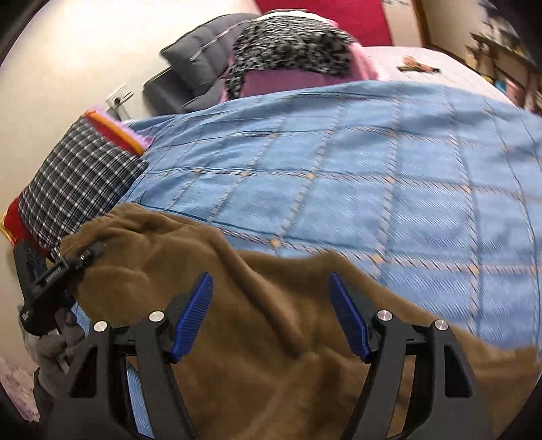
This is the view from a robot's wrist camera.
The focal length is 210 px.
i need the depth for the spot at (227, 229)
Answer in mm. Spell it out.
three hundred sixteen millimetres
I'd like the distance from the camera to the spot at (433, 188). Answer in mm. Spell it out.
two hundred twenty-eight millimetres
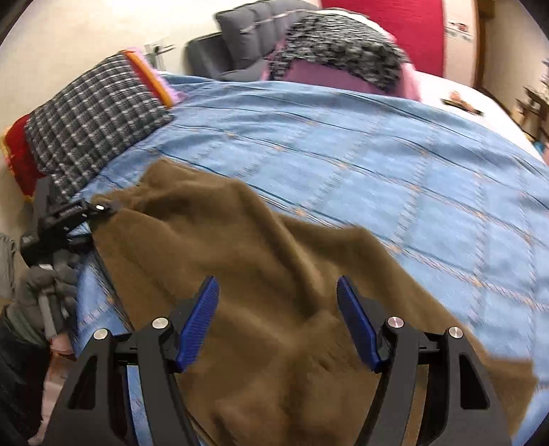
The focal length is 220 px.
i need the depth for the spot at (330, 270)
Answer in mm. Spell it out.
two hundred ten millimetres
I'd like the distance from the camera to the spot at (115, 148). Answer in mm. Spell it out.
four hundred eighty-nine millimetres
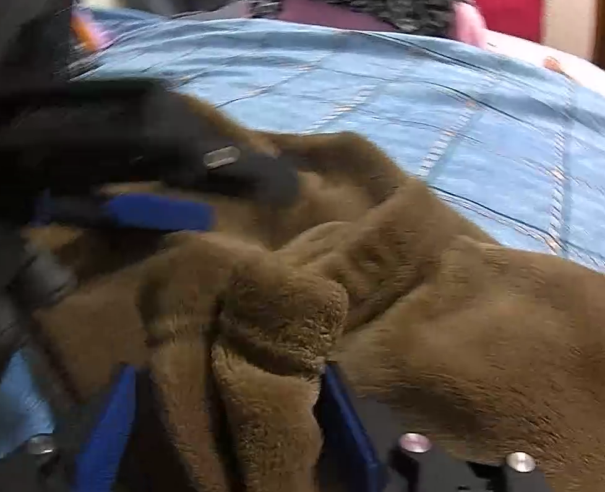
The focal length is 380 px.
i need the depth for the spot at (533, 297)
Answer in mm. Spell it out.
one hundred thirty-nine millimetres
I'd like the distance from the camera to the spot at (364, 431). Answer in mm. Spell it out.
eighty-three millimetres
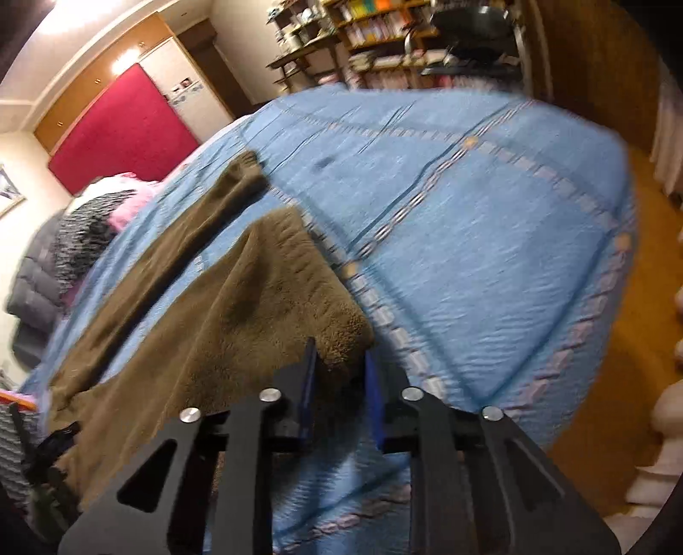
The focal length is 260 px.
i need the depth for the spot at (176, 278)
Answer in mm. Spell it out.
three hundred four millimetres
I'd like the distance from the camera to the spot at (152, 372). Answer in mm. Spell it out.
one hundred sixty-one millimetres
